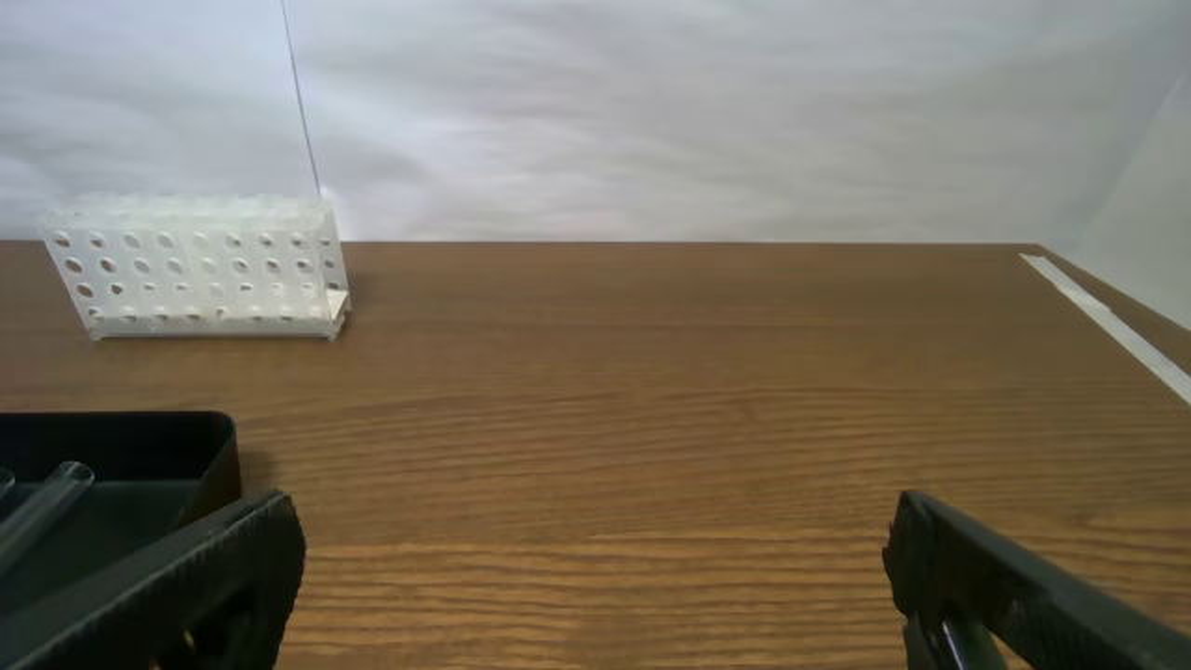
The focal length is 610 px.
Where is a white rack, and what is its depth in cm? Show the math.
Pixel: (179, 267)
Endpoints: (194, 197), (195, 335)
Span in pixels = √((195 − 194)² + (335 − 197)²) = 138 px
Actual span ≈ 10.1 cm
Distance = focal length × actual span ÷ span in pixels = 610 × 10.1 ÷ 138 = 44.6 cm
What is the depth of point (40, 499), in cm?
30.5
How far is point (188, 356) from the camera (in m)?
0.431
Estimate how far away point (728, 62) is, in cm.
55.6
